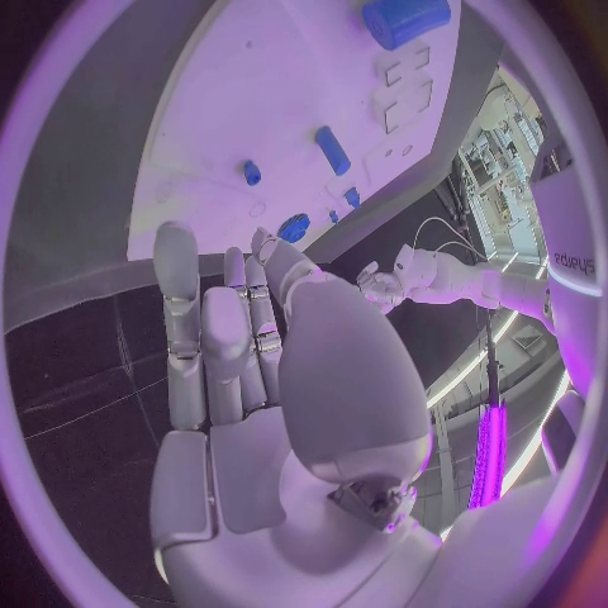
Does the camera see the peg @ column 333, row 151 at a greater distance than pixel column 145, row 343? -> no
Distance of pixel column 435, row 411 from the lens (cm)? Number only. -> 187
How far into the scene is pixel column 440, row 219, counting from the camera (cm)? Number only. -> 57
